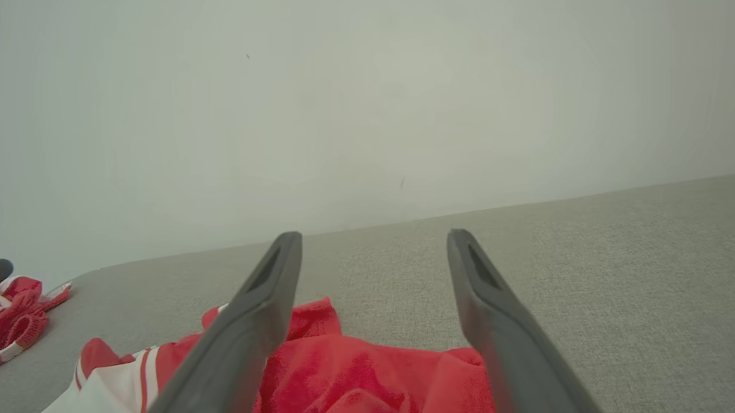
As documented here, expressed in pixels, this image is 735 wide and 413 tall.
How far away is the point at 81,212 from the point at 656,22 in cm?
108.2

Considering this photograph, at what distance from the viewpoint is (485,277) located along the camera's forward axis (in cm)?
8.9

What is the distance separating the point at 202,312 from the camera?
1.215 ft

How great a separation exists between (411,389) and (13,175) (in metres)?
1.032

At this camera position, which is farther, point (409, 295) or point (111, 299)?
point (111, 299)

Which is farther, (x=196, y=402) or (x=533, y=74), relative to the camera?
(x=533, y=74)

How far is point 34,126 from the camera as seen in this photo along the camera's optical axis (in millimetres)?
752

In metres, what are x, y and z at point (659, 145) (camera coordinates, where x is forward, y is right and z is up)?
(0.498, 0.422, 0.090)

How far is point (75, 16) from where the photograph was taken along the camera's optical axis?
643 mm

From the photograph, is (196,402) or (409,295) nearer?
(196,402)

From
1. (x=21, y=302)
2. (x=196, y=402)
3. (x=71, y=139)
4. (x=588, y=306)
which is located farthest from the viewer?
(x=71, y=139)

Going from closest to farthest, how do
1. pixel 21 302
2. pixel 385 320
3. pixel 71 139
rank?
pixel 385 320, pixel 21 302, pixel 71 139

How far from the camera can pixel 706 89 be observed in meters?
0.460

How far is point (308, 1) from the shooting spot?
546mm

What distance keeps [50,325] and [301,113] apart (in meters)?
0.445

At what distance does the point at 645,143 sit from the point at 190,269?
2.171 ft

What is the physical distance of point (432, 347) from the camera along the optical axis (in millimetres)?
246

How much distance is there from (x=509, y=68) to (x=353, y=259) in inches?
13.92

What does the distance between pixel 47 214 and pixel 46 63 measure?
0.341 m

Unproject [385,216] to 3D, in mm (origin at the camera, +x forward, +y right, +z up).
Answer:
(644, 34, -19)

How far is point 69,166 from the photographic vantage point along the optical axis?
0.769 metres

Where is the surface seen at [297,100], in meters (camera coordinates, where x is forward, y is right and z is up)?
(0.604, -0.110, 0.170)

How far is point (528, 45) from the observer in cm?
49.7
